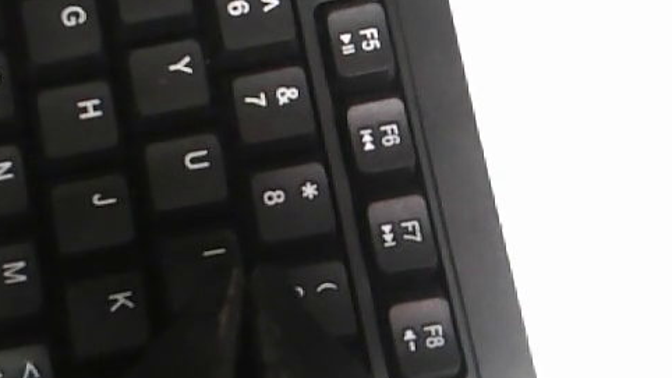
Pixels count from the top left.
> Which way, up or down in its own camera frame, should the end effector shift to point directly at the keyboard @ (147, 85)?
up
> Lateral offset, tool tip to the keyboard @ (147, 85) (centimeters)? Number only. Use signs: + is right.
-1.9
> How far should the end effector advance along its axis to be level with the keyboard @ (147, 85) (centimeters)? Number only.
2.9
